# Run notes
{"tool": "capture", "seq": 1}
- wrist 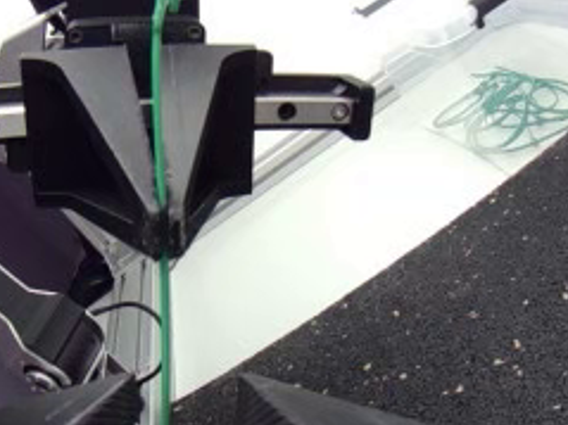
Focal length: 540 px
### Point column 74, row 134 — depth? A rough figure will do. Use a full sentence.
Point column 74, row 134 is at a depth of 151 millimeters.

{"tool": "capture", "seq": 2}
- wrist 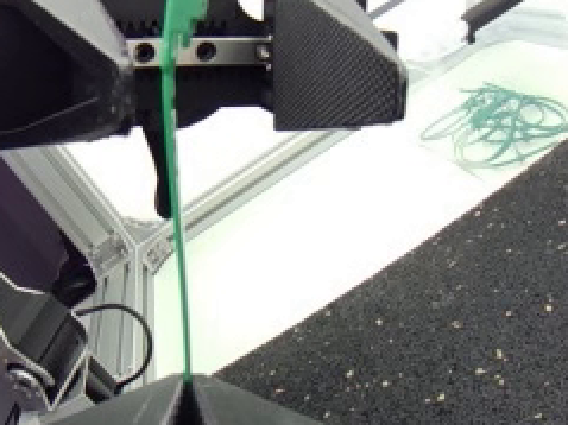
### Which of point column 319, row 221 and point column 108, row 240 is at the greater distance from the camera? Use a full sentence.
In terms of distance to the camera, between point column 319, row 221 and point column 108, row 240 the larger belongs to point column 108, row 240.

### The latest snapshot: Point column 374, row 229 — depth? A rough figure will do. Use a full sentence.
Point column 374, row 229 appears at a camera distance of 575 millimeters.

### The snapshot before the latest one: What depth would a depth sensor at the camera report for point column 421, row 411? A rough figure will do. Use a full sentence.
Point column 421, row 411 lies at roughly 341 millimeters from the camera.

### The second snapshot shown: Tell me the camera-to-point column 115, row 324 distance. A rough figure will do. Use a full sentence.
From where the picture was taken, point column 115, row 324 is about 628 millimeters away.

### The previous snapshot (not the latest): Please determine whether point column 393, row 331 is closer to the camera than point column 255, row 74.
no

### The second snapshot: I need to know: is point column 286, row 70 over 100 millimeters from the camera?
yes

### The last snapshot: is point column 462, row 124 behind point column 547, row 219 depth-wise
yes

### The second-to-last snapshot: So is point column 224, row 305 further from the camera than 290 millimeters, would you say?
yes

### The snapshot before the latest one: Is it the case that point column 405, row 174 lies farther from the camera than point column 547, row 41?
yes

